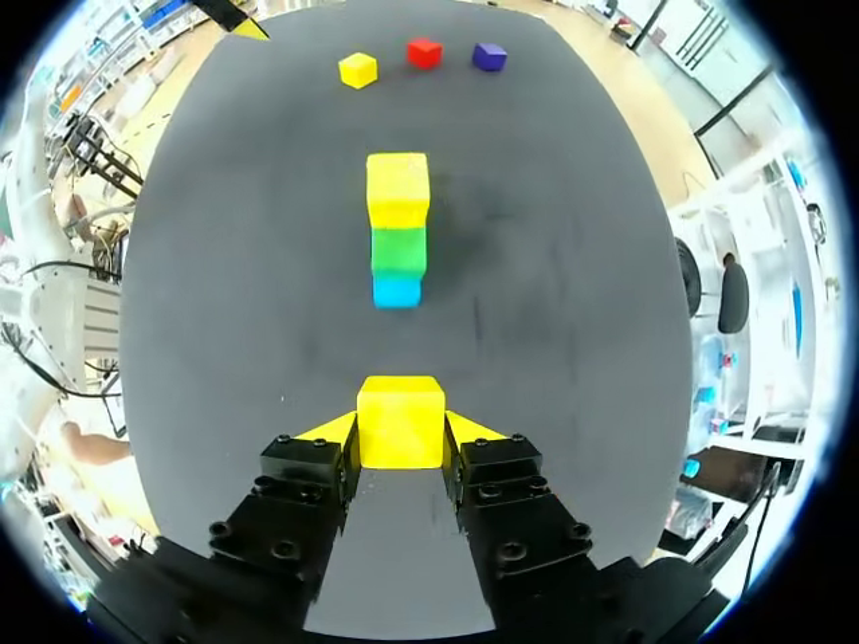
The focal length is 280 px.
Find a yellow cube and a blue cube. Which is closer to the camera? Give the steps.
Yellow cube: pixel (397, 175), depth: about 12.8 cm
Blue cube: pixel (392, 291), depth: about 18.4 cm
Comparison: 12.8 < 18.4
Closer: yellow cube
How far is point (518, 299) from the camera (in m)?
0.213
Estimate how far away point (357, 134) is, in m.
0.227
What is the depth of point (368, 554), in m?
0.182
